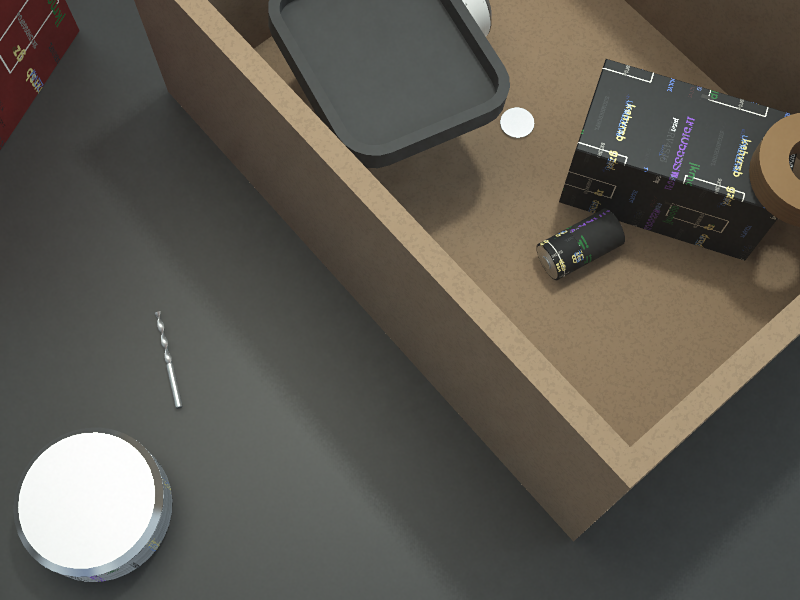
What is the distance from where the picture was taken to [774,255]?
2.347 ft

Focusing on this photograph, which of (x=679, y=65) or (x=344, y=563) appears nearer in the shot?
(x=344, y=563)

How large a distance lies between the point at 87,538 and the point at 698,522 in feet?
1.161

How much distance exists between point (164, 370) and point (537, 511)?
0.802 ft

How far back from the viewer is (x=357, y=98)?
0.657 metres

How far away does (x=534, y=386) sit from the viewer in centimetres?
51.3

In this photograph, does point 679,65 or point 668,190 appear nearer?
point 668,190

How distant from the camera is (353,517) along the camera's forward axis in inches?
25.99

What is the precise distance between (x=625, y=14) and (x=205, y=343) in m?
0.369

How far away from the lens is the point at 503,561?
2.138 feet

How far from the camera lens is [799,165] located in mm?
738

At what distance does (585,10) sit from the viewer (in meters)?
0.779

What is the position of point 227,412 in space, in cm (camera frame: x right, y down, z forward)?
(-10.6, 6.9, 68.2)

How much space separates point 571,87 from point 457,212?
123 millimetres

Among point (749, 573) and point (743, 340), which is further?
point (743, 340)

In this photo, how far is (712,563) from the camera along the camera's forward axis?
65.1cm

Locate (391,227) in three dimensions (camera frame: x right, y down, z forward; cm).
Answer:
(-0.4, -3.5, 53.9)

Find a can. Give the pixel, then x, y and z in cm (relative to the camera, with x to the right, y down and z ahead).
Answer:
(92, 505), at (-17.4, 11.6, 62.7)
